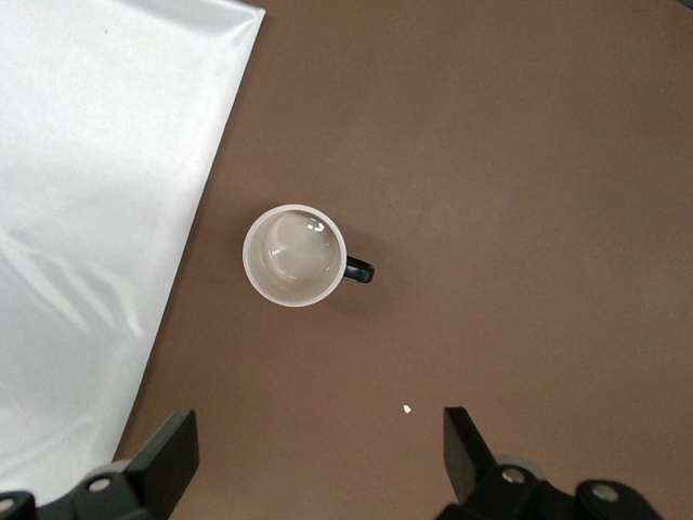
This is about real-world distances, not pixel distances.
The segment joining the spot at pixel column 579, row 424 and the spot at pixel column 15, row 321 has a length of 0.67 metres.
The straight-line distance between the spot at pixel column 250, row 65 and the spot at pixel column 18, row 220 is 0.31 metres.
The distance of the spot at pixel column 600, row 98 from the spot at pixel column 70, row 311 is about 0.63 metres.
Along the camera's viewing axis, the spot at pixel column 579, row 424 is 0.50 metres out.
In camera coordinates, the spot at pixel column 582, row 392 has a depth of 0.49 metres.
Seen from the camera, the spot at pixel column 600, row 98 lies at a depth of 0.45 metres.
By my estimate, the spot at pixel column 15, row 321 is 0.47 metres from the camera.
